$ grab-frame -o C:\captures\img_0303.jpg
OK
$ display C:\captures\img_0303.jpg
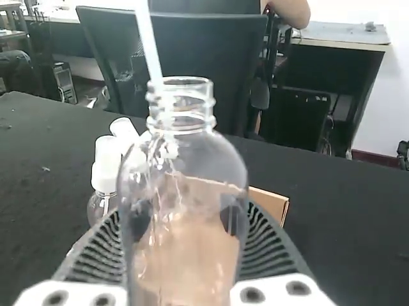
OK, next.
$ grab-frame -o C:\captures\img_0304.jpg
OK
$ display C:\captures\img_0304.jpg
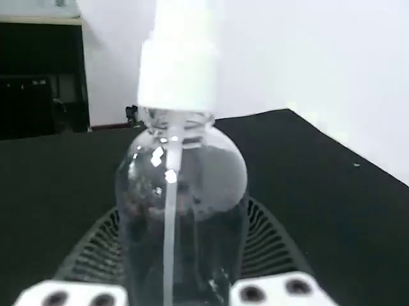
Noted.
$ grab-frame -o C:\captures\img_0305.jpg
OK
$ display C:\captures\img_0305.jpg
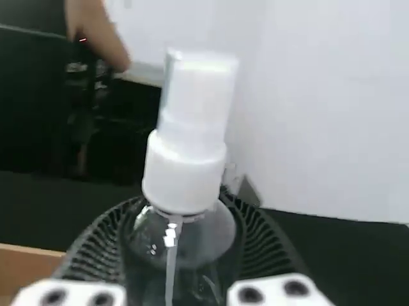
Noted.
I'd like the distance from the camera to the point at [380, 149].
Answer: 627 millimeters
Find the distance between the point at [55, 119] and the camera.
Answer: 710 millimeters
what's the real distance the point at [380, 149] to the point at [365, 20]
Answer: 304 millimeters
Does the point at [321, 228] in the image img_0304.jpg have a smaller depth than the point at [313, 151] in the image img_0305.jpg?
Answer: yes
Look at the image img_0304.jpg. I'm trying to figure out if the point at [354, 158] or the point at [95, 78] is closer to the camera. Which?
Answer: the point at [354, 158]
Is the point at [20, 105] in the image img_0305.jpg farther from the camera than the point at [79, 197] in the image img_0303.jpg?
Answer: yes
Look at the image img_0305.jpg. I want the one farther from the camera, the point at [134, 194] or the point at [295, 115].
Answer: the point at [295, 115]
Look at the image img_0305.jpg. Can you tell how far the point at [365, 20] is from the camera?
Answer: 673 millimeters
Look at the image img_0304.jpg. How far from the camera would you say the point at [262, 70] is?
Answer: 629 millimeters
